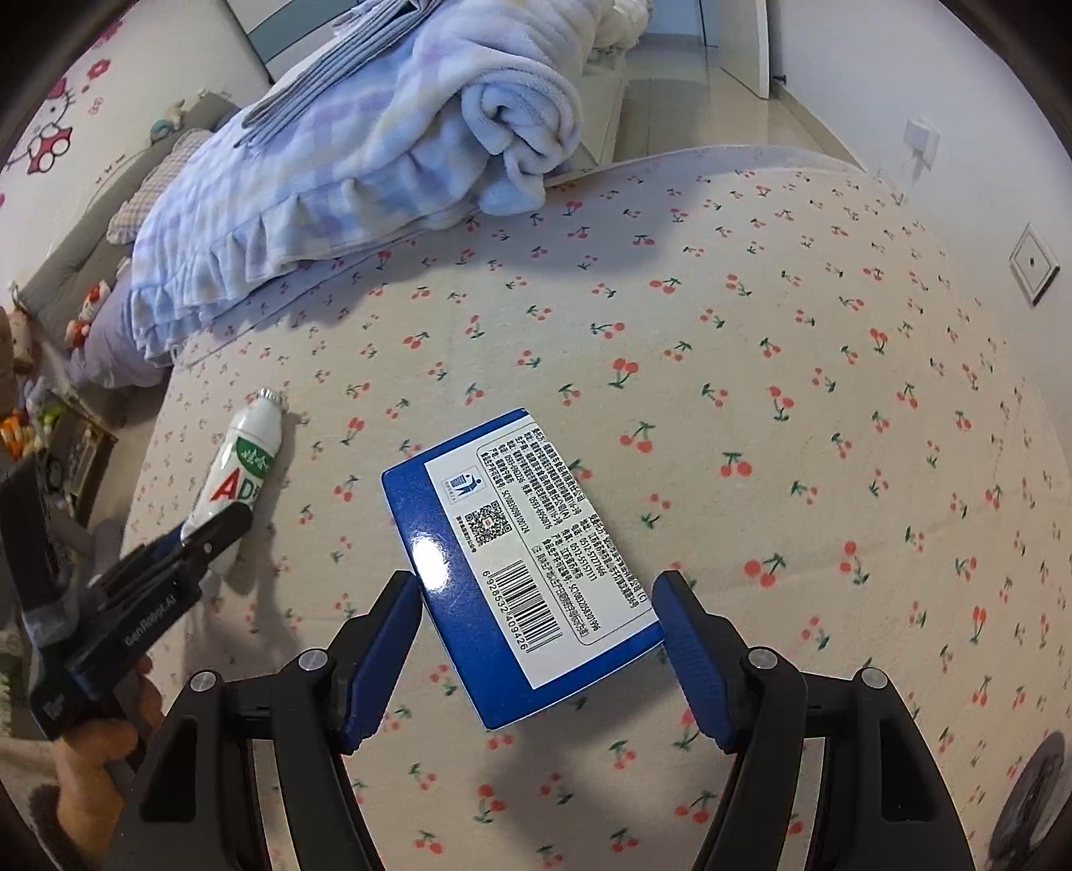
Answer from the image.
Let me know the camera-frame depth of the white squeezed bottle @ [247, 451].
8 inches.
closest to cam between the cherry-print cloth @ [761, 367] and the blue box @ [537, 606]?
The blue box.
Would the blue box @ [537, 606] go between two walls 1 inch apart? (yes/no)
No.
